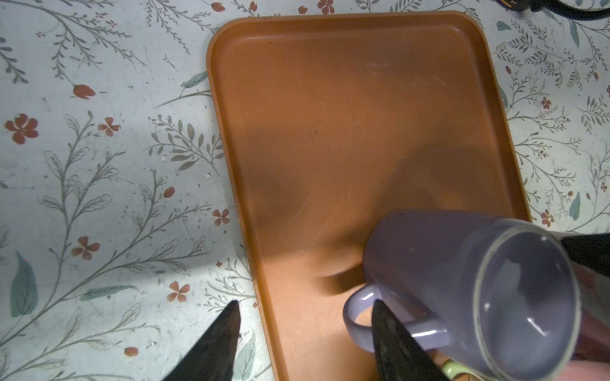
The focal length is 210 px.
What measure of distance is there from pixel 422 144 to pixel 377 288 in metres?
0.13

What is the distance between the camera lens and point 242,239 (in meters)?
0.16

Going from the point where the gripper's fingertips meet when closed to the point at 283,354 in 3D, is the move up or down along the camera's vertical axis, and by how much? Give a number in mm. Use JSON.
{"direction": "down", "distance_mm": 62}

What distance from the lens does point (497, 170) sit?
0.22 metres

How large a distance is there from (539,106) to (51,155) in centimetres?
45.5

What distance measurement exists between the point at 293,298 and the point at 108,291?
0.12 m

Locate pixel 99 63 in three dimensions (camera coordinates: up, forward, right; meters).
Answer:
(0.081, 0.146, -0.141)

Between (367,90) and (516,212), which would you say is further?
(516,212)

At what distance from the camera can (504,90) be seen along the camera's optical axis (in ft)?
0.78

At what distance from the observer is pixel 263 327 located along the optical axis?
0.15 metres

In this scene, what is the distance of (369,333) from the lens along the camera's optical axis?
0.410ft

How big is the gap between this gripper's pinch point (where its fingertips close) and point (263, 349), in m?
0.09

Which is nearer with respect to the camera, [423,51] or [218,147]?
[218,147]

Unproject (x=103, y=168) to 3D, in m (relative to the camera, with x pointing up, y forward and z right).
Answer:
(0.014, 0.142, -0.134)

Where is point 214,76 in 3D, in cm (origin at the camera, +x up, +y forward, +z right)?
(7.7, 15.5, -6.6)

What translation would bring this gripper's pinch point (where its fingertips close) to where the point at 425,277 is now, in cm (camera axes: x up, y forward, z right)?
(0.5, 2.6, 6.8)

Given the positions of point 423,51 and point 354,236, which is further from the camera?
point 423,51

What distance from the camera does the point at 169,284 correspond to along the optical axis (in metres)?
0.15

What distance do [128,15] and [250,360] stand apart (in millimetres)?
248

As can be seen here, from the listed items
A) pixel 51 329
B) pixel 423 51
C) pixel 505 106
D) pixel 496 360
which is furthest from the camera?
pixel 505 106

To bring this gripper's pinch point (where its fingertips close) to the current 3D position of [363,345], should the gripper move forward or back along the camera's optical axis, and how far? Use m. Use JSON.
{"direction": "forward", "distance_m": 0.031}

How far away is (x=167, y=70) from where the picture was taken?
15.6 centimetres

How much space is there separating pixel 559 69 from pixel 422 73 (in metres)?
0.21

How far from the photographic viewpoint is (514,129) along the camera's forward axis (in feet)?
0.78

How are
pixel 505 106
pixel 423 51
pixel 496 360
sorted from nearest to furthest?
1. pixel 496 360
2. pixel 423 51
3. pixel 505 106

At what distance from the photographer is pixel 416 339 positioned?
107 millimetres

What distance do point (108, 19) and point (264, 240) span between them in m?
0.18
